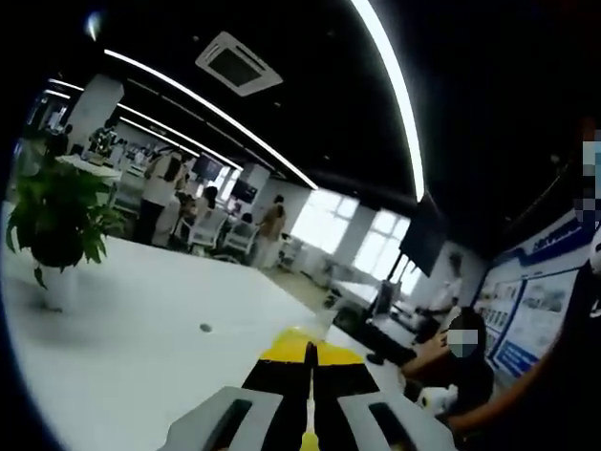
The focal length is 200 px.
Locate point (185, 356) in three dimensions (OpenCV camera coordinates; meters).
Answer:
(-0.280, 0.298, 0.347)

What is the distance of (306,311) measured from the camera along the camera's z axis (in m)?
1.02

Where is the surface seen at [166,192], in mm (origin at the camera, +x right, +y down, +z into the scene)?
(-1698, -462, 2149)

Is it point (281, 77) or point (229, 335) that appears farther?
point (281, 77)

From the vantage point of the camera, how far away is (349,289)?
2.34 meters

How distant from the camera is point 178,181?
225.7cm

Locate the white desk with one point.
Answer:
(139,322)

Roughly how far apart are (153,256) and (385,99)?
264.4 cm

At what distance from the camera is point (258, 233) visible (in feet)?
12.96

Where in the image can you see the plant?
(58,212)

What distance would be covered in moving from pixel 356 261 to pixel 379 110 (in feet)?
11.85

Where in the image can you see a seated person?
[464, 365]

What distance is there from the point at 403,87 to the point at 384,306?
5.432ft

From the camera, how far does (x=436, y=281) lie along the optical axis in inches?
142.39

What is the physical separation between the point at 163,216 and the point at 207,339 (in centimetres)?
265.2

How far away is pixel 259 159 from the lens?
588.2cm

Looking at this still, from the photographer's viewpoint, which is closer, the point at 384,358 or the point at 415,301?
the point at 384,358

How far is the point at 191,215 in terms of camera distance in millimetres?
2559

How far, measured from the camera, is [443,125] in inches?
67.84

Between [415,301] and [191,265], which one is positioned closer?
[191,265]
